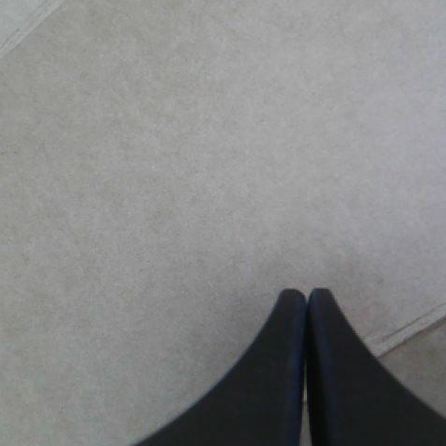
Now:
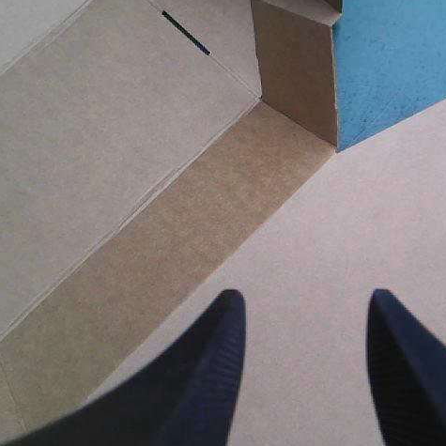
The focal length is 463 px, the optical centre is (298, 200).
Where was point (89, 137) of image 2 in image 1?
[187, 206]
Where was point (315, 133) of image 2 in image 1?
out of view
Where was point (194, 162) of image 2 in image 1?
[420, 339]
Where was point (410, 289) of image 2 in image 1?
out of view
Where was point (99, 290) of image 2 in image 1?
out of view
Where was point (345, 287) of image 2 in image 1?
out of view
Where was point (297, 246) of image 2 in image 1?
out of view
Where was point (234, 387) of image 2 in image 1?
on the gripper
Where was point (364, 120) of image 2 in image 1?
out of view
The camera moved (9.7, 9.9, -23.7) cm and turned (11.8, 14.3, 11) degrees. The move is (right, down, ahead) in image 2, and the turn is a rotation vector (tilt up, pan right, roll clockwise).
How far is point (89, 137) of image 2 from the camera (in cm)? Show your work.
Match in image 1: (187, 206)
Lens distortion: small
Corrected for the turn = (187, 206) rotated by (-11.8, -14.3, -11) degrees = (62, 345)
Parallax in y = 345 - 137 = 208 px
Pixels from centre = 345 - 200 = 145 px
Depth = (focal length * move down - pixels from centre * move ahead) / parallax = (463 * 9.9 - 145 * (-23.7)) / 208 = (4583.7 - (-3436.5)) / 208 = 8020.2 / 208 = 38.6 cm
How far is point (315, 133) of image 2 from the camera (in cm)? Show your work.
Match in image 1: out of view, so can't triangulate
Depth by eye: about 34.7 cm
